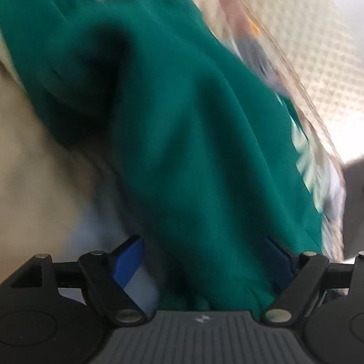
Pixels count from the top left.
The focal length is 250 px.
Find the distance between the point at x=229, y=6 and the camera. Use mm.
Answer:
521 millimetres
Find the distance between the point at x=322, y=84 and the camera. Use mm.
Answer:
948 millimetres
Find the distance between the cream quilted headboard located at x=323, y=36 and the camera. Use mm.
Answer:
795 millimetres
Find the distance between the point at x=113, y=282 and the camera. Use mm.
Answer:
79 millimetres
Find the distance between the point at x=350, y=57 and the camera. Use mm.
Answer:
824 millimetres
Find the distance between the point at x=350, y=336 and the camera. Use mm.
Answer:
41 millimetres
